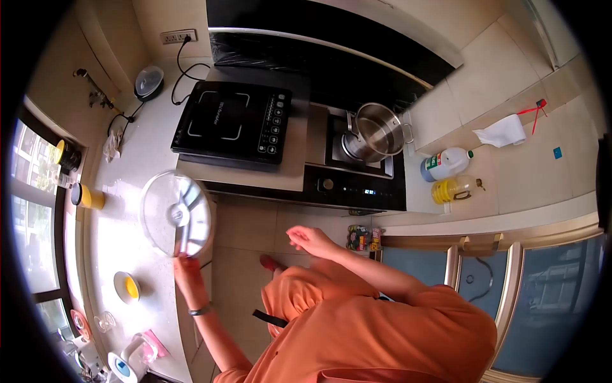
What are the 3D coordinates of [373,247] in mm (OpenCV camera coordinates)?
(432, 442, 1278)

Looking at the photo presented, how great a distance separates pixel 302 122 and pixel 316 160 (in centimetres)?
15.0

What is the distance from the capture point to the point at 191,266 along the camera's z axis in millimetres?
362

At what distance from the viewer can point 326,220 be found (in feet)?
4.917

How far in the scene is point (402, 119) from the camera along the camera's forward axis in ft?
2.952

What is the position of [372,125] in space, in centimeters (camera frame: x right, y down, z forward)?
(23.6, -23.0, 72.0)

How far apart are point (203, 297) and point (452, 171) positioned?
100.6 cm

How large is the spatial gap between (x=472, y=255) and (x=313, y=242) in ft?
2.789

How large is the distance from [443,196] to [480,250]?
362 mm

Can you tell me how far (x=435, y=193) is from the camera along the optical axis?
0.817 metres

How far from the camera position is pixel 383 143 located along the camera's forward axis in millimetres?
752

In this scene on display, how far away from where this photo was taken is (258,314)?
44.9cm

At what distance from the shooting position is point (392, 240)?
4.671ft

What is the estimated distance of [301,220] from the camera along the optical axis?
1489mm

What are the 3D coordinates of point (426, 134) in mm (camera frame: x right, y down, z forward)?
(515, -225, 756)

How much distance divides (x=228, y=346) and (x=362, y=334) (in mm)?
336

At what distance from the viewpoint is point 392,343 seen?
0.163m
